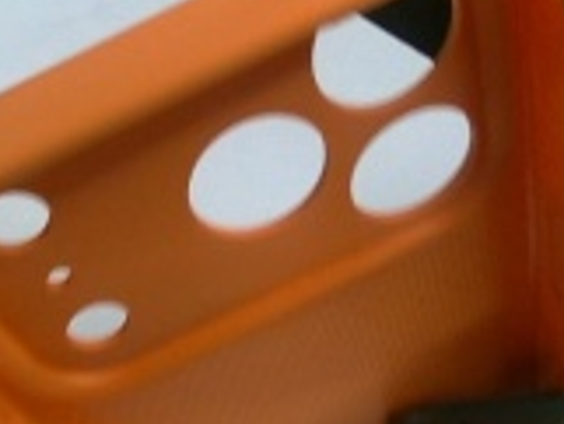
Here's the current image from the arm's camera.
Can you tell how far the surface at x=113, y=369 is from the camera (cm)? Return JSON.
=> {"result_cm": 9.6}
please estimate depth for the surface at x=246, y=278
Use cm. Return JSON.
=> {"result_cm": 9.5}
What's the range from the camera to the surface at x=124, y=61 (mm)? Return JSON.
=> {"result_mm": 63}
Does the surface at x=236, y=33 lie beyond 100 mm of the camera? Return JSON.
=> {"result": false}
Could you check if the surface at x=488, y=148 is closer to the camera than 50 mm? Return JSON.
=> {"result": false}
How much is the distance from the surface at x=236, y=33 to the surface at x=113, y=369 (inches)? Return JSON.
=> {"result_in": 2.0}
